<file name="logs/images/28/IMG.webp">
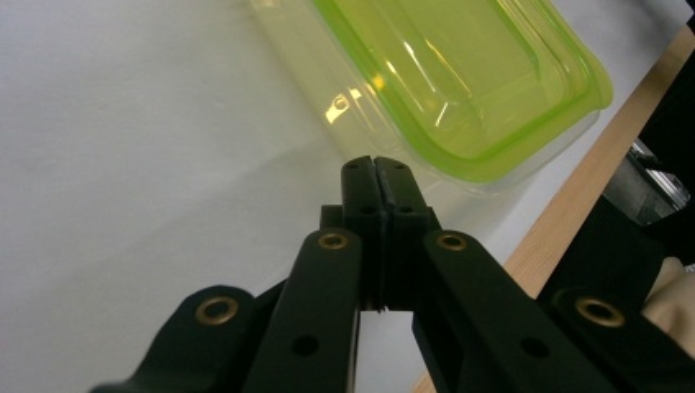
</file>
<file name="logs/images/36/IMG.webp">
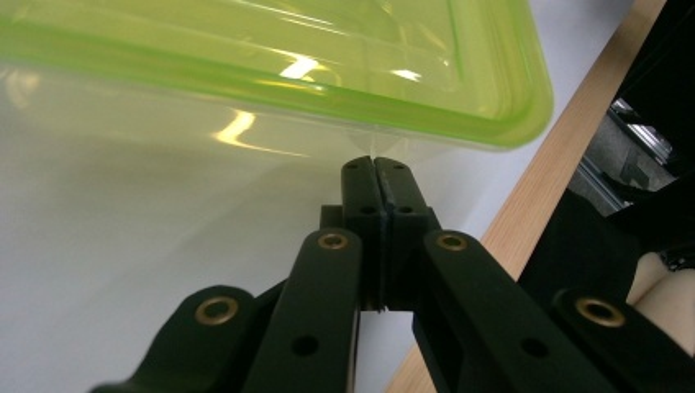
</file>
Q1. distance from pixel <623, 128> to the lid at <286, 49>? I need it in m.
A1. 1.739

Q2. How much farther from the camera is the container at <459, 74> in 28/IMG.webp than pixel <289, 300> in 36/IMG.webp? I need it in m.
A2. 0.125

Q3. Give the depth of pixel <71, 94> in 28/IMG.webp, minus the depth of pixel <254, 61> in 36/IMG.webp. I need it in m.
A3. -0.021

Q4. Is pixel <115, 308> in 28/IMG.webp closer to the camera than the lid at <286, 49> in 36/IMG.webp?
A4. yes

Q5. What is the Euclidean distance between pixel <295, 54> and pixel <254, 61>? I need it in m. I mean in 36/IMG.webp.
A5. 0.018

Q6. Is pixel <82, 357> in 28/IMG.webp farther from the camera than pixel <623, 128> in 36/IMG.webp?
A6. no

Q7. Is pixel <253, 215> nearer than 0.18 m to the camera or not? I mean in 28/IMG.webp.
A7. yes

